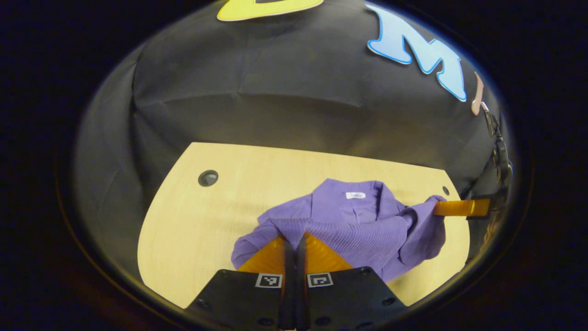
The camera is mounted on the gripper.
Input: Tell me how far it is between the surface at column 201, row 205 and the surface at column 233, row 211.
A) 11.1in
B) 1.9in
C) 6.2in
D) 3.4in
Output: D
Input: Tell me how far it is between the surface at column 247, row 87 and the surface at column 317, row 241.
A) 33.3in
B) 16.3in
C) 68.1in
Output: B
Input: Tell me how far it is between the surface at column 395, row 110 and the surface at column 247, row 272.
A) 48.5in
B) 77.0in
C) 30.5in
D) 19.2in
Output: D
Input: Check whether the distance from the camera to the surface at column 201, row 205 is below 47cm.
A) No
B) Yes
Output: B
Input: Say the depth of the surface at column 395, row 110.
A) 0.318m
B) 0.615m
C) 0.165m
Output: A
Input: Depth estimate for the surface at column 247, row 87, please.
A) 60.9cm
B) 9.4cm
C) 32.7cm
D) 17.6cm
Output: C
